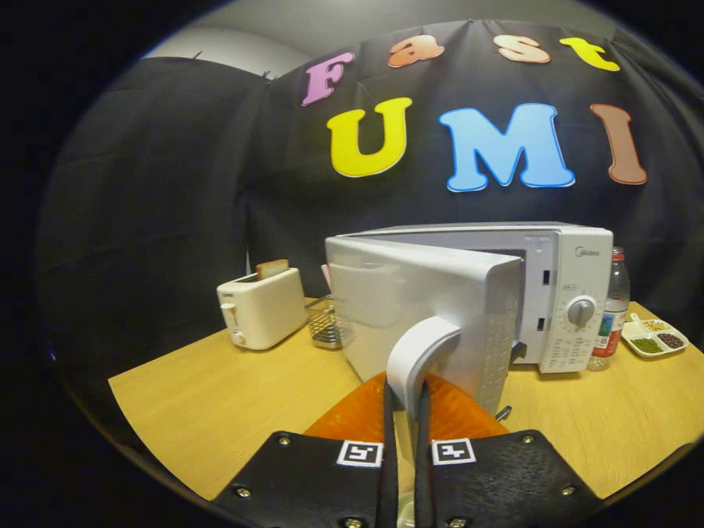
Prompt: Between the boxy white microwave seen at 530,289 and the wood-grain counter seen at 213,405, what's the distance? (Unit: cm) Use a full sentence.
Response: As the crow flies, the boxy white microwave seen at 530,289 to the wood-grain counter seen at 213,405 is 53.5 cm.

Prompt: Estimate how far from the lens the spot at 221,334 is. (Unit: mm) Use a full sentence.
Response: Seen from the camera, the spot at 221,334 lies at a depth of 660 mm.

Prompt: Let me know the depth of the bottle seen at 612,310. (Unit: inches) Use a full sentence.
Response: From where the picture was taken, the bottle seen at 612,310 is about 8.0 in away.

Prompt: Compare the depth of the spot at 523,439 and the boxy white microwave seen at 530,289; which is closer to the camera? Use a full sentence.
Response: Looking at the spot at 523,439 and the boxy white microwave seen at 530,289, the camera sits closer to the spot at 523,439.

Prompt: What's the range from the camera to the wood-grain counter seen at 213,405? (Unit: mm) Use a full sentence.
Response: In this image, the depth of the wood-grain counter seen at 213,405 is roughly 321 mm.

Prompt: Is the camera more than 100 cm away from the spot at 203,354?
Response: Nope

